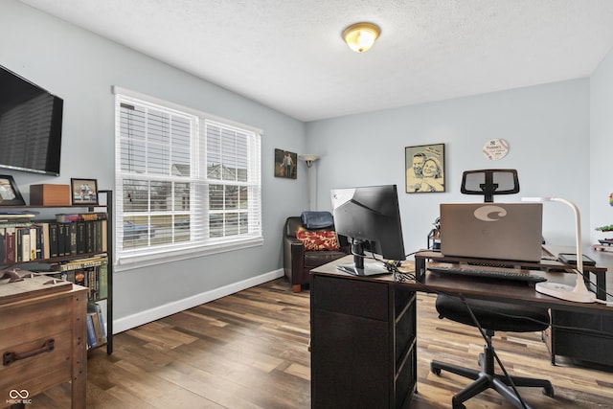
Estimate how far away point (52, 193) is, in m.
2.020
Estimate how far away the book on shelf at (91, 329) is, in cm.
217.3
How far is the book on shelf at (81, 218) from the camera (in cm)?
219.5
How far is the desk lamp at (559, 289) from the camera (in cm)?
114.7
